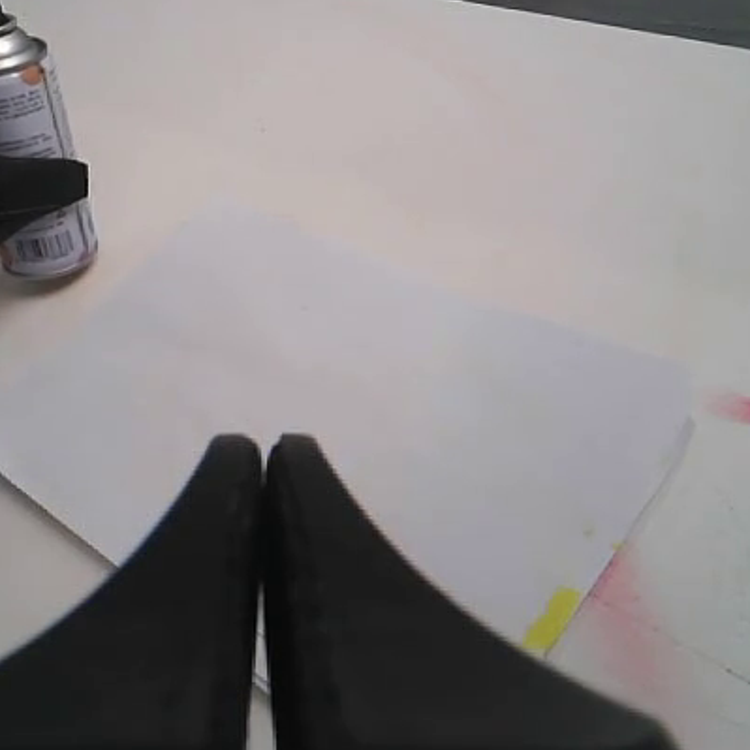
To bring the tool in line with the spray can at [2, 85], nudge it left.
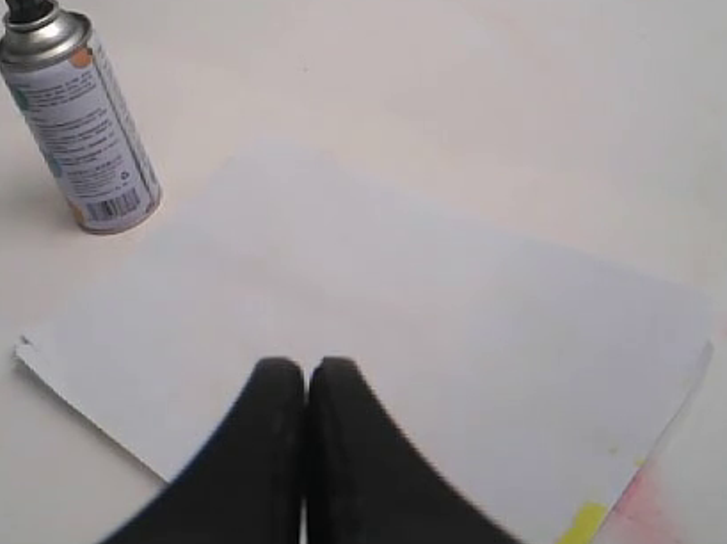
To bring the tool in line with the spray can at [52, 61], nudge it left.
